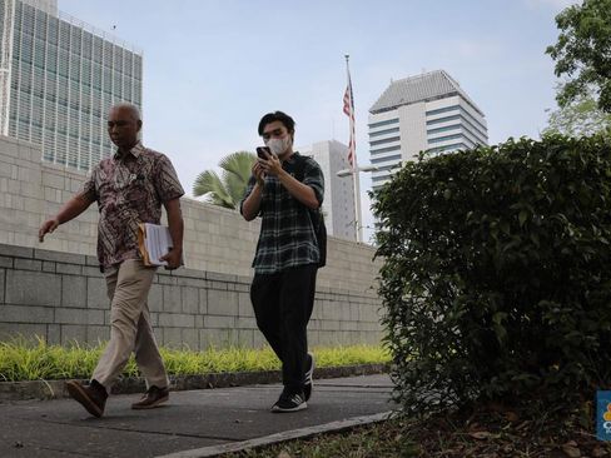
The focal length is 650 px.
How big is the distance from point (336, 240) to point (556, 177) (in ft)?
41.0

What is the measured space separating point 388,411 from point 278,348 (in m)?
0.82

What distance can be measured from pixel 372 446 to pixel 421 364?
0.45 meters

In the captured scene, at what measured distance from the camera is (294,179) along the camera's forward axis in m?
4.00

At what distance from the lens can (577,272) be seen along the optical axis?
3.07 meters

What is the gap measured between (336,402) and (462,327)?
2183 millimetres

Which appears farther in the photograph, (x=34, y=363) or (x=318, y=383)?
(x=318, y=383)

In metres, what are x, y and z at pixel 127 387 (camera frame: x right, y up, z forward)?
(-1.73, -1.53, 6.23)

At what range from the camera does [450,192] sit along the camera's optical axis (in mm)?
3122

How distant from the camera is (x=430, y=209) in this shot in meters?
3.28

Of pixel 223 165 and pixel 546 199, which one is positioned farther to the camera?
pixel 223 165

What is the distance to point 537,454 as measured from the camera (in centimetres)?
263

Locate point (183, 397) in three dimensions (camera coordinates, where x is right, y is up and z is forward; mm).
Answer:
(-1064, -1469, 5641)

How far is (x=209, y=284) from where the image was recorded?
960cm

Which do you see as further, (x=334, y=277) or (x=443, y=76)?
(x=443, y=76)

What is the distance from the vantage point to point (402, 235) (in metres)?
3.36

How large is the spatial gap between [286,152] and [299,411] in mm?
1704

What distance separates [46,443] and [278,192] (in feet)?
6.94

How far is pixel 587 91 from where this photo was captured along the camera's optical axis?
20.5 meters

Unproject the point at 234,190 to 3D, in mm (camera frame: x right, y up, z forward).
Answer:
(-2571, 1388, 23605)

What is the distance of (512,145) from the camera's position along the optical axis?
318cm

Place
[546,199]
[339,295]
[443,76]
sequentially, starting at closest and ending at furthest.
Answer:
[546,199] → [339,295] → [443,76]

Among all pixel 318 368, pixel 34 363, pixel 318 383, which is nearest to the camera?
pixel 34 363
